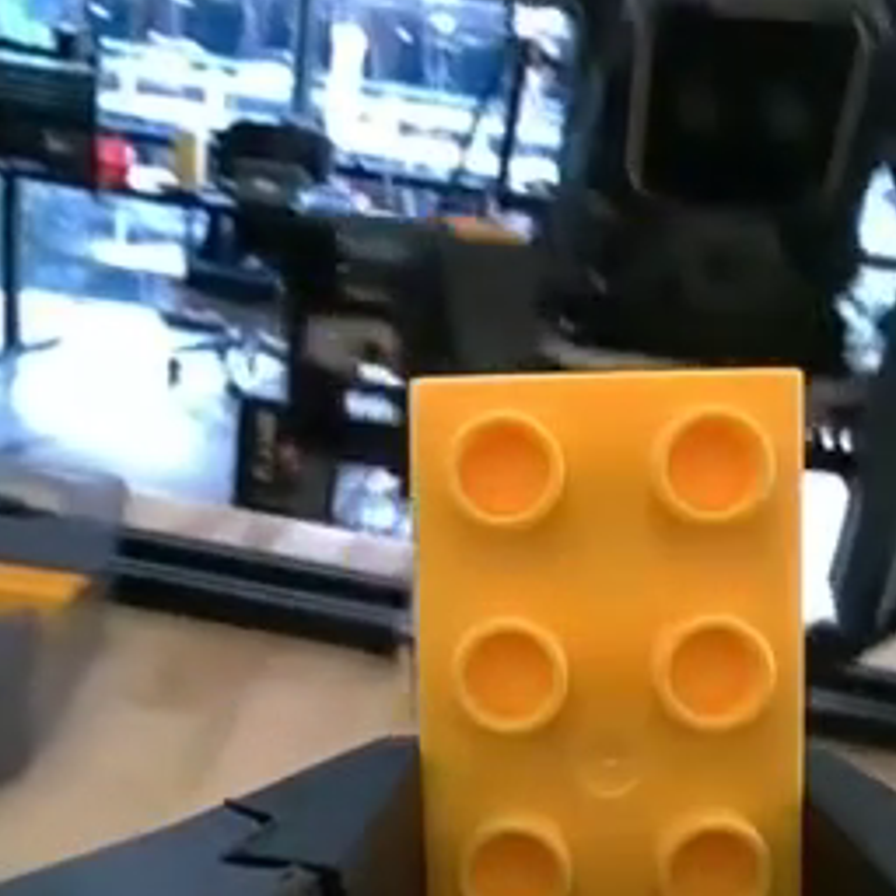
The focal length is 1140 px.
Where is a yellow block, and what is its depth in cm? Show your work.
Pixel: (610, 477)
Edge pixels: (421, 753), (799, 748)
Size in the image = √((799 − 421)² + (753 − 748)²) = 378 px
Real size ≈ 3.2 cm
Distance from the camera = focal length × real size / size in the image = 1140 × 3.2 / 378 = 9.7 cm
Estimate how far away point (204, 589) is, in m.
0.648
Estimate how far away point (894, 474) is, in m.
0.201
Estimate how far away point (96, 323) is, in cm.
438.6
